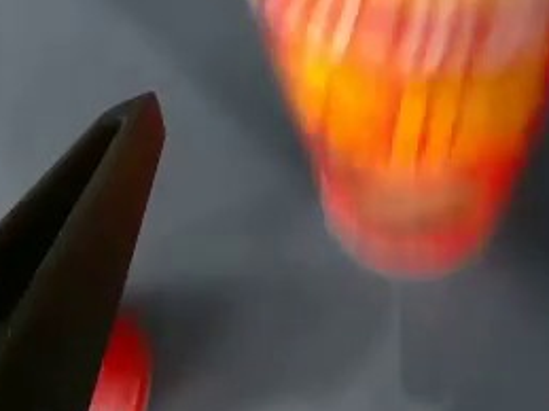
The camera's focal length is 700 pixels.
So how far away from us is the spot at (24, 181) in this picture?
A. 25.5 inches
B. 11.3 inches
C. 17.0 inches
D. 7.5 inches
B. 11.3 inches
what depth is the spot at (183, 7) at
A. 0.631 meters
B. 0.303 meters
B. 0.303 meters
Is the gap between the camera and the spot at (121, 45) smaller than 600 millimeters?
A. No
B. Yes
B. Yes
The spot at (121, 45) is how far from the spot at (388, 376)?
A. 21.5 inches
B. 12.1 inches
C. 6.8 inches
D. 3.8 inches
C. 6.8 inches
